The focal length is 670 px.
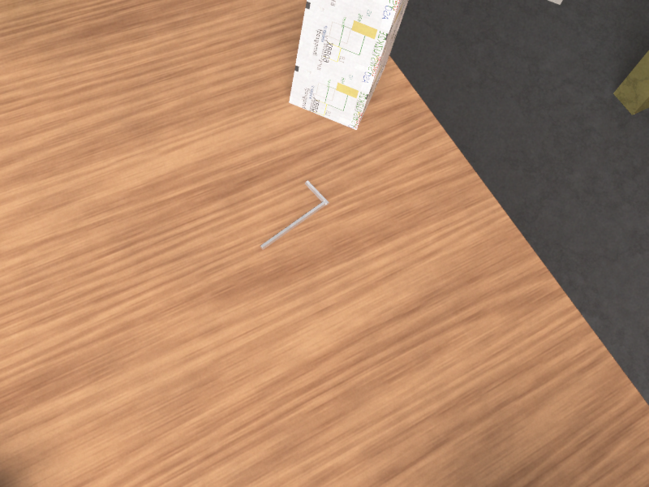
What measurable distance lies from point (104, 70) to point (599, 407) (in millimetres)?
510

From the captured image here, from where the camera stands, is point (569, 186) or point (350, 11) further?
point (569, 186)

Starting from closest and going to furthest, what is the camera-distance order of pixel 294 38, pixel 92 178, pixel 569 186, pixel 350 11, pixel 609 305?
pixel 350 11 < pixel 92 178 < pixel 294 38 < pixel 609 305 < pixel 569 186

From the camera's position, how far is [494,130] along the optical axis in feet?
5.893

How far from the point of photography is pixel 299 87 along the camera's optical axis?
595mm

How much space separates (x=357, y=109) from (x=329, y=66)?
0.167 ft

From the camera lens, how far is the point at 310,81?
58.4cm

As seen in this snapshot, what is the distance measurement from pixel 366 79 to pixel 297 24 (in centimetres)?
14.8

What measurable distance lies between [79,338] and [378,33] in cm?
32.0

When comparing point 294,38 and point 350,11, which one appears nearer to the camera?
point 350,11

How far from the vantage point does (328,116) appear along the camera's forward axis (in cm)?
61.4

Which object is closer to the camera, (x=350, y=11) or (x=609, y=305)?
(x=350, y=11)

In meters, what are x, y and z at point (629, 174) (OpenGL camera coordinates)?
(0.823, 0.185, -1.800)

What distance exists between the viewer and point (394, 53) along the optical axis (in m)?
1.867

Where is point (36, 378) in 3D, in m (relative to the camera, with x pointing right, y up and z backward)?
(-0.204, -0.095, -0.472)

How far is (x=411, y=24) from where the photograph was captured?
1.929 metres

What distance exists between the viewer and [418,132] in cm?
62.7

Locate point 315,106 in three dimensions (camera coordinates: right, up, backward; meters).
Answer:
(-0.008, 0.125, -0.609)

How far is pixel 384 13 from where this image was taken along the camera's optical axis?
19.46 inches

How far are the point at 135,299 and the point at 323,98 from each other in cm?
24.0

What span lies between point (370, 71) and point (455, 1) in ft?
5.275

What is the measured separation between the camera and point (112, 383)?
18.83 inches

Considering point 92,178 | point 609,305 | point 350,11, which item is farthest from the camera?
point 609,305
